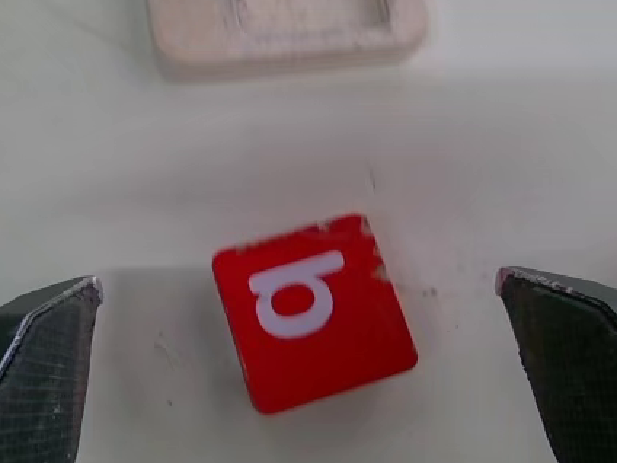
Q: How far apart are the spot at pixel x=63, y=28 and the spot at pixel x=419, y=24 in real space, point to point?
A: Approximately 77 millimetres
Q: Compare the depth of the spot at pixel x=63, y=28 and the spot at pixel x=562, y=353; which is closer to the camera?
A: The spot at pixel x=562, y=353
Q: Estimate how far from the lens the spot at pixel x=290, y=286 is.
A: Approximately 105 millimetres
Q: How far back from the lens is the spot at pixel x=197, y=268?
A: Approximately 110 millimetres
